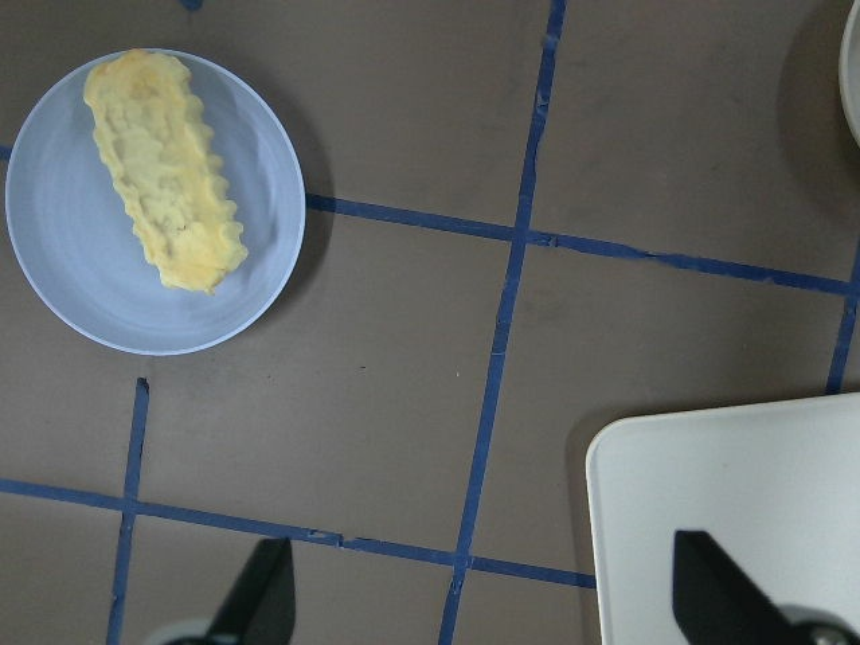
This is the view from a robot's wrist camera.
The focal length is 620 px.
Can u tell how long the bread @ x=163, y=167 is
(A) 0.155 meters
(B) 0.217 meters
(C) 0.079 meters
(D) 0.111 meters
A
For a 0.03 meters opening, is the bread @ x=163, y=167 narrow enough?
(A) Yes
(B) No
B
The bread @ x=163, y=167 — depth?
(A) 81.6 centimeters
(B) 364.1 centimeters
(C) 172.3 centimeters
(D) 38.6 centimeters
D
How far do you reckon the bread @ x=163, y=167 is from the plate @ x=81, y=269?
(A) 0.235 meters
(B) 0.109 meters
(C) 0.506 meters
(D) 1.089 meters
B
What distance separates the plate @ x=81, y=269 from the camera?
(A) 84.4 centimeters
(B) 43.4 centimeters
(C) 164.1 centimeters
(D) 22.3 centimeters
B
